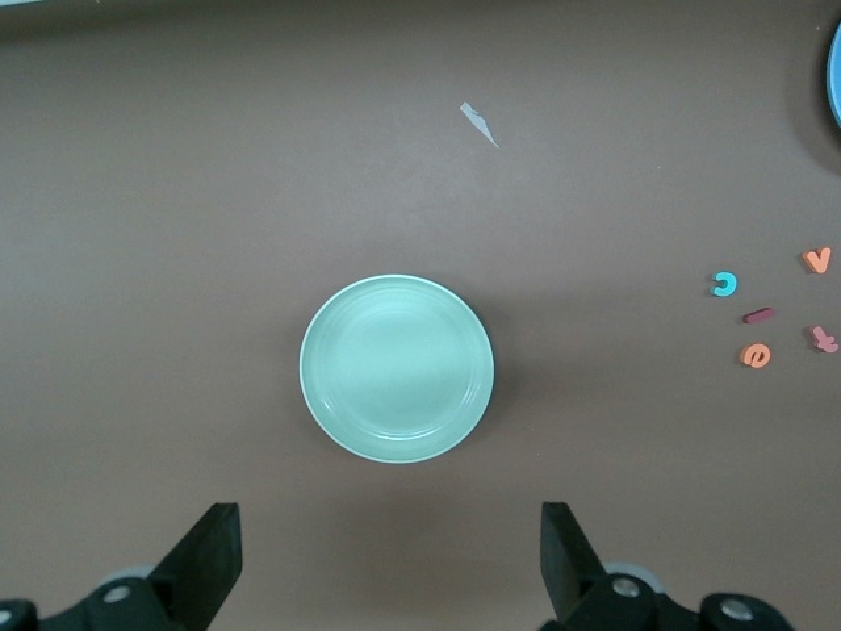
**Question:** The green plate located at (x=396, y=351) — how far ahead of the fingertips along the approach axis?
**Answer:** about 37.0 centimeters

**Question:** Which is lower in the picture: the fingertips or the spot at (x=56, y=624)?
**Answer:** the spot at (x=56, y=624)

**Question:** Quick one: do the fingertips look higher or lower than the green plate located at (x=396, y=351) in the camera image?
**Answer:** lower

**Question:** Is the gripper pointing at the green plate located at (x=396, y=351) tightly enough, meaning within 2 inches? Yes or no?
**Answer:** yes

